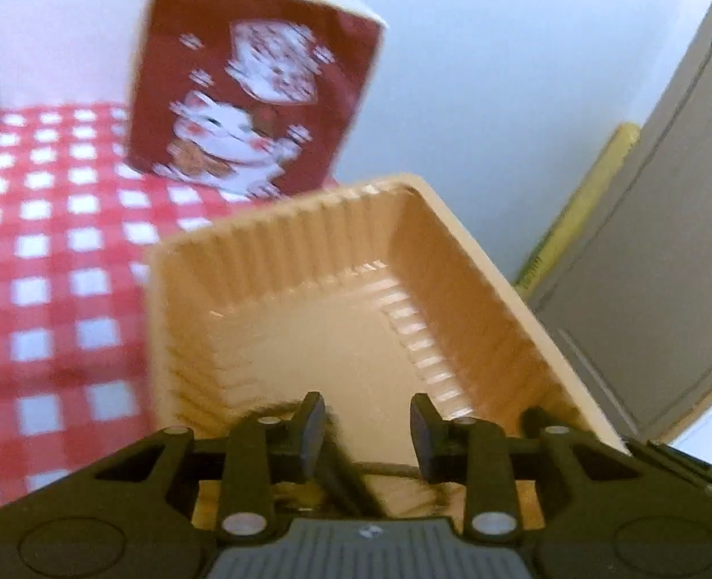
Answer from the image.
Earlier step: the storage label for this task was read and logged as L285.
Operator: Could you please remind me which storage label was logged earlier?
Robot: L285
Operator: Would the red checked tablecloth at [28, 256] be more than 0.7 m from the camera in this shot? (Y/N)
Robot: N.
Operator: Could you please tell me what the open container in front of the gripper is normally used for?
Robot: Holding or carrying items
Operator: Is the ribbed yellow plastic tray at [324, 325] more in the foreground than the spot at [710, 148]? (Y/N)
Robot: Y.
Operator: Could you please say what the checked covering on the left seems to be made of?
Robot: Fabric, or something like it
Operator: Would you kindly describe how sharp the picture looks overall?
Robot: The picture is rather soft and blurry overall.
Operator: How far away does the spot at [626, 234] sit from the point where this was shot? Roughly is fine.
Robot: The distance between the lens and the spot at [626, 234] is 1.26 m.
